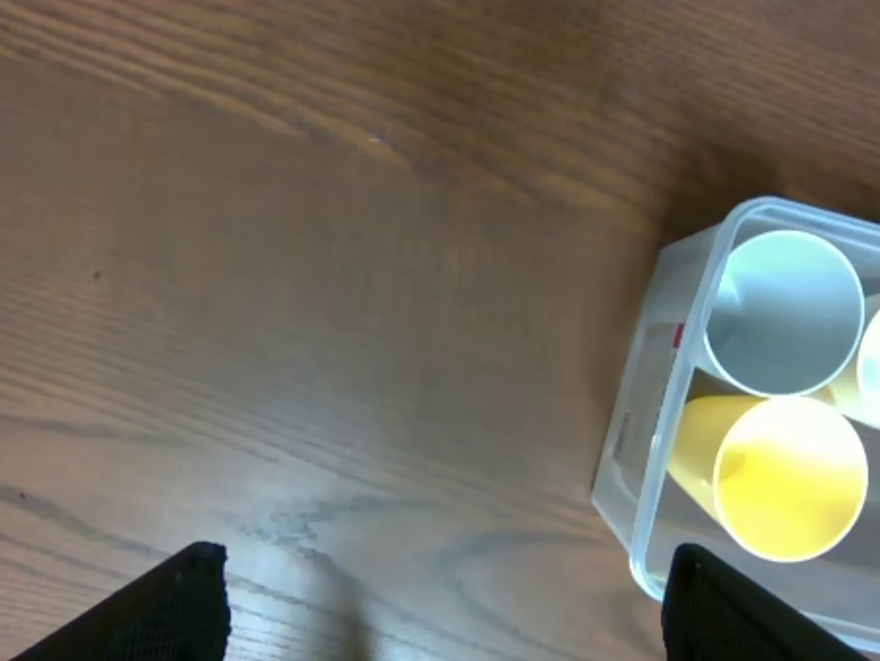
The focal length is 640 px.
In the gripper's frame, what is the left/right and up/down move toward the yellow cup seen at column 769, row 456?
16.9 cm to the right, 11.6 cm down.
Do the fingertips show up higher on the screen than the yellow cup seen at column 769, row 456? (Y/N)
N.
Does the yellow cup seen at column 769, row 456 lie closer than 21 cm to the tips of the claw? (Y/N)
N.
